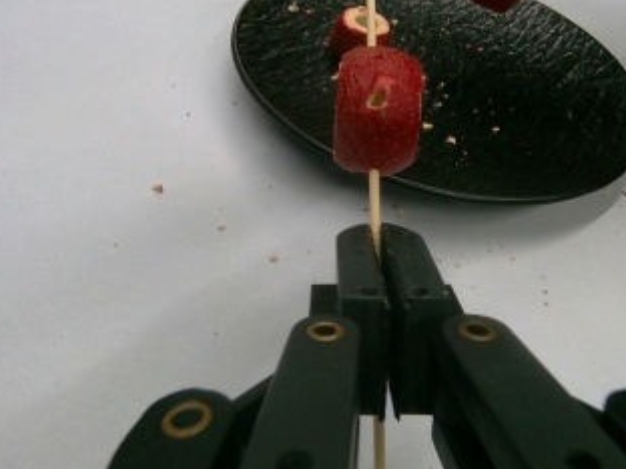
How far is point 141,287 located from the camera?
149 mm

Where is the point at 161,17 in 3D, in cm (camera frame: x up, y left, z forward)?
(12.6, 8.8, 25.6)

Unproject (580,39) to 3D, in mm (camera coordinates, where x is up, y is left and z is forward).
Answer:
(114, -156, 247)

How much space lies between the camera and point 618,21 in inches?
12.52

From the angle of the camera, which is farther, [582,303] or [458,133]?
[458,133]

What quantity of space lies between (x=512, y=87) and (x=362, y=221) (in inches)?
4.98

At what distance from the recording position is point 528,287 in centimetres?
16.3

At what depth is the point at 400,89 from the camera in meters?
0.084

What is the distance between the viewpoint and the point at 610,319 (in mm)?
157

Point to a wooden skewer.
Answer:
(372, 201)

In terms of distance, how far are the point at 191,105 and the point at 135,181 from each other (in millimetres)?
53

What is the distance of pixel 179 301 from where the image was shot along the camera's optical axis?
0.147m

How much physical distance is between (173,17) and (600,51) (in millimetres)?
246

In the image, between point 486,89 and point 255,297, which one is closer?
point 255,297

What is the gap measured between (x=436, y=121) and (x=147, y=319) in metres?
0.152

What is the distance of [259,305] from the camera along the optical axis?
14.9cm

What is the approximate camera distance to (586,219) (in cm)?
18.8

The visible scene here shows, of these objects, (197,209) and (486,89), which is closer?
(197,209)
